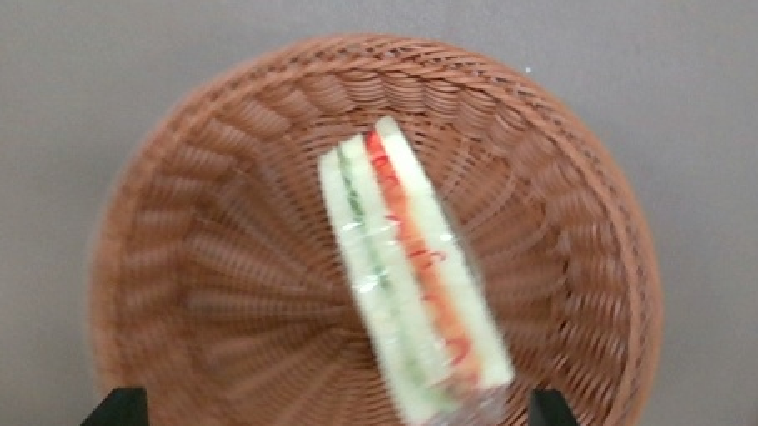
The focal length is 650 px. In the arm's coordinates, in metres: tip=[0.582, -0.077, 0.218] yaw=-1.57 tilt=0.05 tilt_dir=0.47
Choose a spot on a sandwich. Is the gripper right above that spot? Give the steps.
Sandwich: at (412, 278)
Spot straight below the gripper: (368, 282)
Offset right in the picture ≈ 0.019 m
Offset up in the picture ≈ 0.003 m
Picture right, in the arm's axes = (cos(yaw), sin(yaw)) = (cos(-1.57), sin(-1.57)) = (0.001, -1.000)
Picture up, in the arm's axes = (-sin(yaw), cos(yaw)) = (1.000, 0.001)
Move = offset right · picture right + offset up · picture up = 0.019 · (0.001, -1.000) + 0.003 · (1.000, 0.001) = (0.003, -0.019) m
Target = tip + move = (0.582, -0.077) + (0.003, -0.019) = (0.585, -0.096) m
Length of the move = √(0.003² + (-0.019)²) = 0.019 m
Lined up (within 0.02 m)? 0.019 < 0.02, so yes
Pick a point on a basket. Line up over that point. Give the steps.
Basket: at (204, 250)
Spot straight below the gripper: (368, 282)
Offset right in the picture ≈ -0.099 m
Offset up in the picture ≈ -0.004 m
Picture right, in the arm's axes = (cos(yaw), sin(yaw)) = (cos(-1.57), sin(-1.57)) = (0.001, -1.000)
Picture up, in the arm's axes = (-sin(yaw), cos(yaw)) = (1.000, 0.001)
Move = offset right · picture right + offset up · picture up = -0.099 · (0.001, -1.000) + (-0.004) · (1.000, 0.001) = (-0.004, 0.099) m
Target = tip + move = (0.582, -0.077) + (-0.004, 0.099) = (0.578, 0.022) m
Length of the move = √((-0.004)² + 0.099²) = 0.099 m
Lined up already (within 0.02 m)? 0.099 ≥ 0.02, so no
